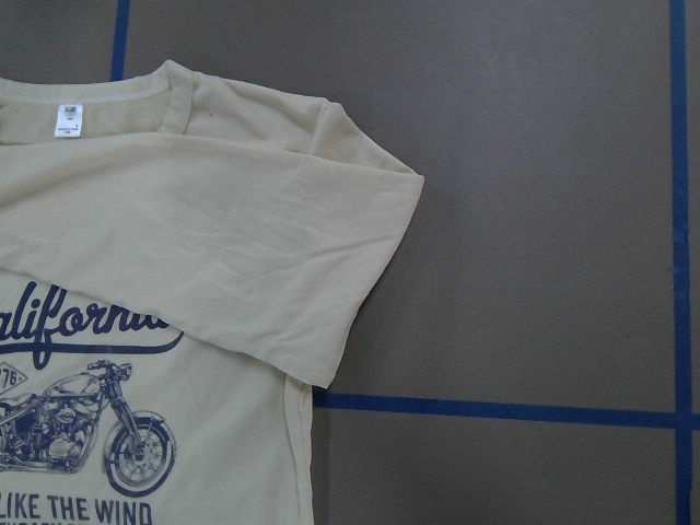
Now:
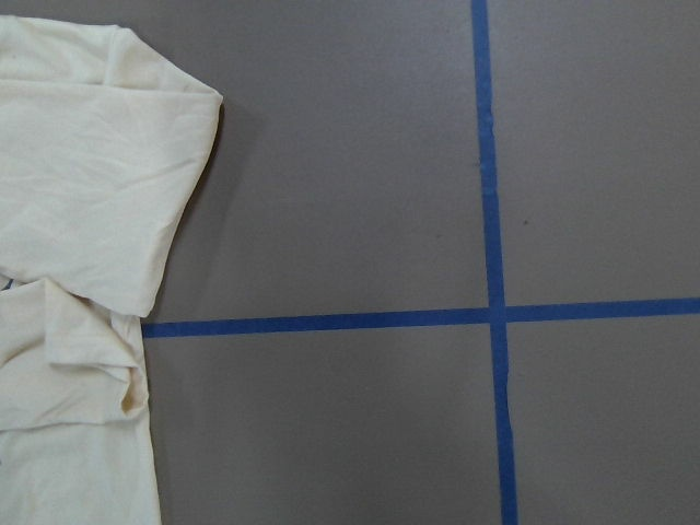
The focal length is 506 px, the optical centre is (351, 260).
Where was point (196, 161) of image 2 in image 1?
[394, 238]
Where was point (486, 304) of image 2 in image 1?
[672, 409]
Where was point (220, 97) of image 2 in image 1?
[423, 179]
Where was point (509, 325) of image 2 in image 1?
[694, 432]
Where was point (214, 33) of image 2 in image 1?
[414, 116]
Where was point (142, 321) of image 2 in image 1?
[316, 390]
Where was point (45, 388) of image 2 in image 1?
[215, 448]
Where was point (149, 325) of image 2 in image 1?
[322, 395]
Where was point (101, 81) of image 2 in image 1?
[301, 149]
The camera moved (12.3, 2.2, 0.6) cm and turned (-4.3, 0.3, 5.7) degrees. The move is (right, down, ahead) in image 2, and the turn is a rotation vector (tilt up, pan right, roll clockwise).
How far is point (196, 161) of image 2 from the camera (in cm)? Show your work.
Match in image 1: (394, 238)
Lens distortion: small
Corrected for the turn = (394, 238) rotated by (4.3, -0.3, -5.7) degrees = (387, 196)
Shift in x = 387 − 196 = 191 px
Pixels from centre = 387 − 351 = 36 px
Depth = (focal length × move right − pixels from centre × move ahead) ÷ shift = (506 × 12.3 − 36 × 0.6) ÷ 191 = (6223.8 − 21.6) ÷ 191 = 6202.2 ÷ 191 = 32.5 cm
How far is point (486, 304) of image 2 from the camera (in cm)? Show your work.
Match in image 1: (672, 409)
Lens distortion: small
Corrected for the turn = (672, 409) rotated by (4.3, -0.3, -5.7) degrees = (674, 337)
Shift in x = 674 − 486 = 188 px
Pixels from centre = 674 − 351 = 323 px
Depth = (focal length × move right − pixels from centre × move ahead) ÷ shift = (506 × 12.3 − 323 × 0.6) ÷ 188 = (6223.8 − 193.8) ÷ 188 = 6030 ÷ 188 = 32.1 cm
